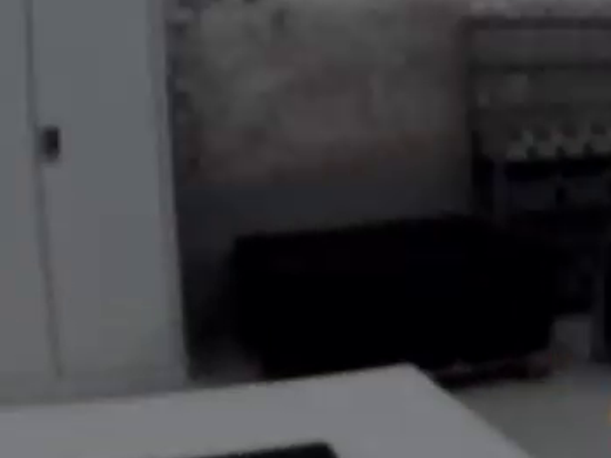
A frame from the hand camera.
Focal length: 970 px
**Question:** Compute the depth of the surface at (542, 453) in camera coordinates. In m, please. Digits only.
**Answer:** 2.579

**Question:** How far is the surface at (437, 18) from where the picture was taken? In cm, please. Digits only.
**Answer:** 395.1

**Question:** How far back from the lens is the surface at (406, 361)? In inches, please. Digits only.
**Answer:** 125.4

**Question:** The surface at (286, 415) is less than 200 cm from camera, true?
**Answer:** yes

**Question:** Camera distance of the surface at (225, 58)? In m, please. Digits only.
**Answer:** 3.816

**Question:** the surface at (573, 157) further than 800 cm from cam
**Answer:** no

